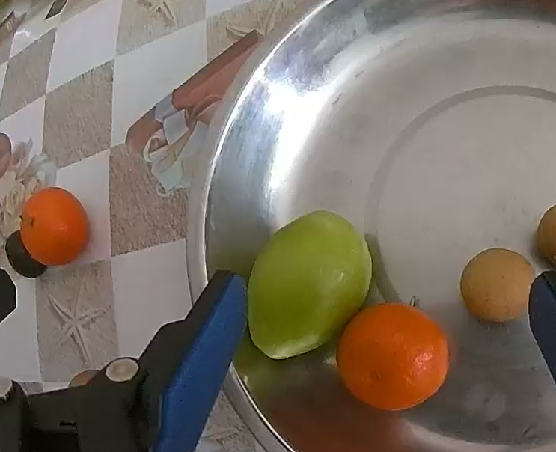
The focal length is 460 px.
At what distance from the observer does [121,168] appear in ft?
0.78

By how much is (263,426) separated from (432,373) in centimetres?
5.8

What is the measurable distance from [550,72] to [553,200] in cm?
5.7

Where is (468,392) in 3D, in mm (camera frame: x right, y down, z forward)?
(65, 63, 148)

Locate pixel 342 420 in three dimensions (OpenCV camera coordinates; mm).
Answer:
(20, 70, 154)

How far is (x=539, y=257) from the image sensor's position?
0.15 metres

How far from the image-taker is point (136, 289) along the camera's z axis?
216 millimetres

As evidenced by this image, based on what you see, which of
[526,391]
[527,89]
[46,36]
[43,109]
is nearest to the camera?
[526,391]

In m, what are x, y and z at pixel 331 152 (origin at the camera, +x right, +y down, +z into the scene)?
(0.022, -0.031, 0.189)

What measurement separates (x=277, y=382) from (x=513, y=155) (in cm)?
12.4

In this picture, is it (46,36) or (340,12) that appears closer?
(340,12)

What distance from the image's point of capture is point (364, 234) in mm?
178

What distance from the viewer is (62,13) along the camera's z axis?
30.8 cm

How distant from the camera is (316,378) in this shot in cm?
16.5

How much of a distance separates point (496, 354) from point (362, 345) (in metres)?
0.05

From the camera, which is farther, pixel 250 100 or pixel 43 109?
pixel 43 109

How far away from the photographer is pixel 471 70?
174mm

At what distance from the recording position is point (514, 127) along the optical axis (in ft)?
0.53

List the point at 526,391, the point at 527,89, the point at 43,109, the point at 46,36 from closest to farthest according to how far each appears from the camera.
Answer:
the point at 526,391 < the point at 527,89 < the point at 43,109 < the point at 46,36

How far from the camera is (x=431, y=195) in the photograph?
0.561 feet

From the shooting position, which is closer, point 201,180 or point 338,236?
point 338,236

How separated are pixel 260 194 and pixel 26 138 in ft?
0.66

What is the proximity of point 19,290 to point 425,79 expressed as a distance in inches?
10.22
